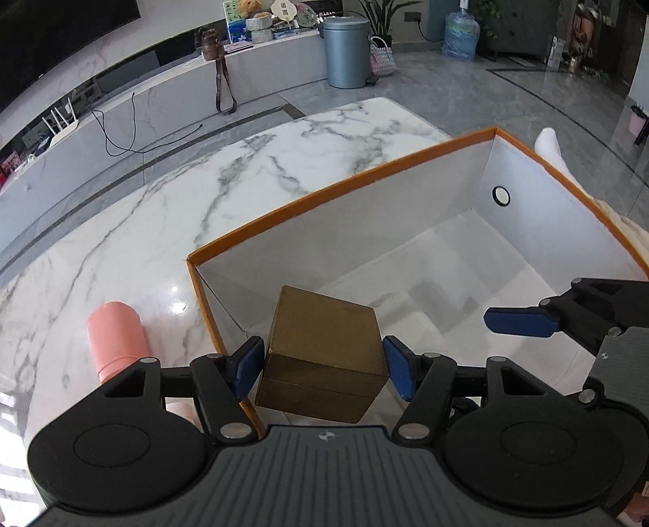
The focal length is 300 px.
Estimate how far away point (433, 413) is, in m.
0.067
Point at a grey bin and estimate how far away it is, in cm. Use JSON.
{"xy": [343, 33], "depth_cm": 115.7}
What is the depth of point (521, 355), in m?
0.229
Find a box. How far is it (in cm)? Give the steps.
Pixel: (325, 368)
Endpoints: (268, 344), (387, 372)
Size in pixels = sqrt((387 - 268)**2 + (372 - 344)**2) = 122 px
Actual size ~ 5.4 cm
Depth = focal length * actual size / size in pixels = 300 * 5.4 / 122 = 13.3 cm
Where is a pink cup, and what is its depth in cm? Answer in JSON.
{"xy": [118, 341], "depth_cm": 21.4}
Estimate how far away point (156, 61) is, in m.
1.179
